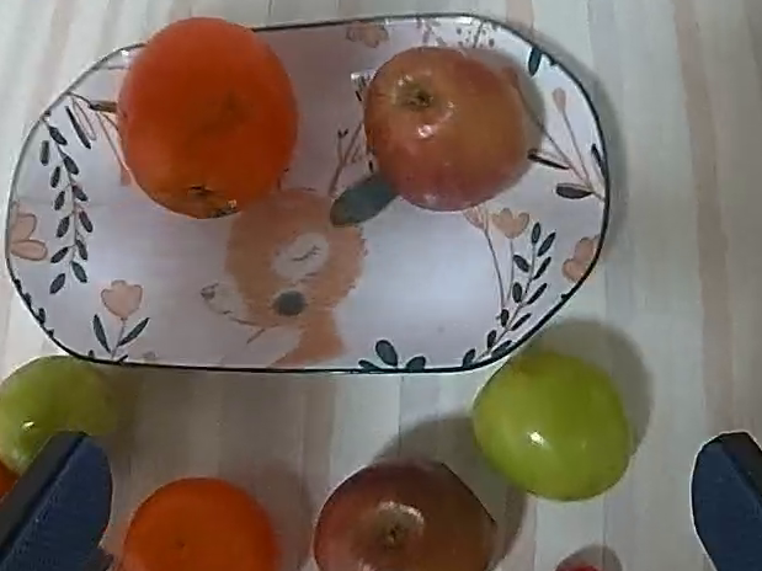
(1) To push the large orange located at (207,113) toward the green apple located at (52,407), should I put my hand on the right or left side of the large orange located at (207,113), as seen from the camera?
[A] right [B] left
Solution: A
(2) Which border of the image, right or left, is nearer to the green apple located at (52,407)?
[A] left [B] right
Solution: A
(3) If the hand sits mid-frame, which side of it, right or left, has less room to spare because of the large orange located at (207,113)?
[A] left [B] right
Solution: A
